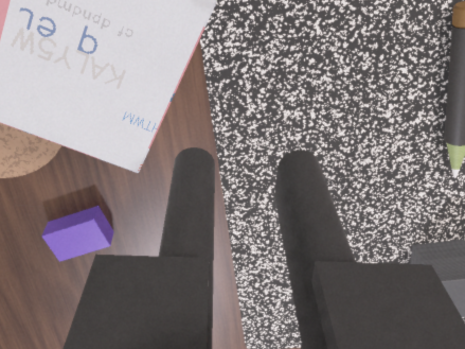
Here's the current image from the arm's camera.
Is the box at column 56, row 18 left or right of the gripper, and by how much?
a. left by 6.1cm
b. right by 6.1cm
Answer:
a.
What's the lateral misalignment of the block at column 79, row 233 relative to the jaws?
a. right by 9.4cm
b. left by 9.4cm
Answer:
b.
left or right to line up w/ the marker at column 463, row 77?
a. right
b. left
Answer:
a.
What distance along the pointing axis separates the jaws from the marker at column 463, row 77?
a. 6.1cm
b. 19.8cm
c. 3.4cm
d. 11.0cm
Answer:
d.
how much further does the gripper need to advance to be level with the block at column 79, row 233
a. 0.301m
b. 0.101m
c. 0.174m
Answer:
b.
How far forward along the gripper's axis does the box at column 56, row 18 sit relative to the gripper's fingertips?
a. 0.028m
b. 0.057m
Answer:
a.
